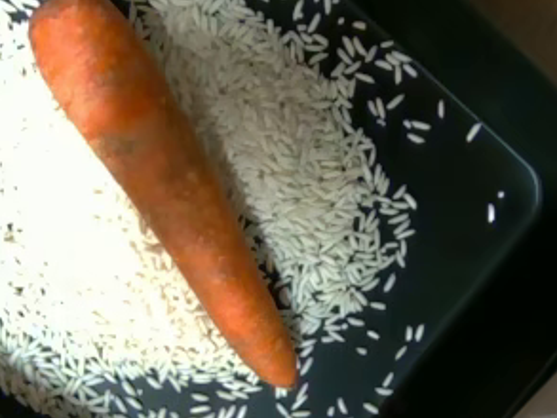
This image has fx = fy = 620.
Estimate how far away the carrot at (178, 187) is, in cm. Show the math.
Real span: about 2.3 cm
Opposite edges: (141, 212), (210, 166)
Apparent span = sqrt((210 - 141)^2 + (212 - 166)^2) = 83 px
Distance from the camera = focal length * real span / apparent span = 620 * 2.3 / 83 = 17.2 cm
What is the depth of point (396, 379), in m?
0.221
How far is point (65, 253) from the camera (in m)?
0.192
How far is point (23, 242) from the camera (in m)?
0.189
